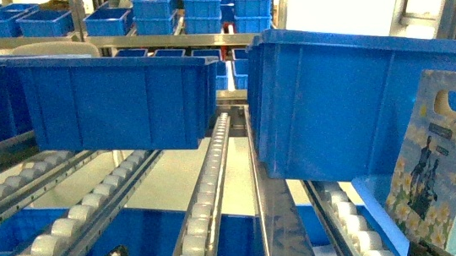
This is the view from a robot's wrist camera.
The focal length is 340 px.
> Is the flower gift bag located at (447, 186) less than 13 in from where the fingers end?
yes
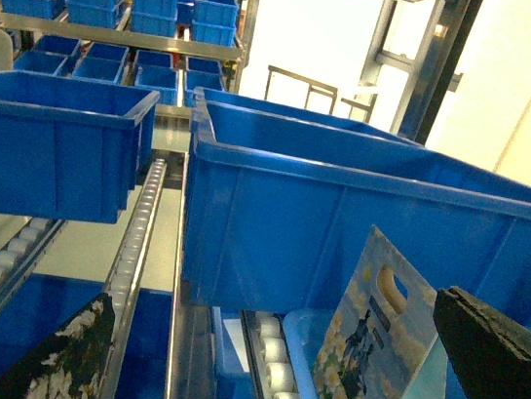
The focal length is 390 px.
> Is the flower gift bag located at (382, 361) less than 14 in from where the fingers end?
yes
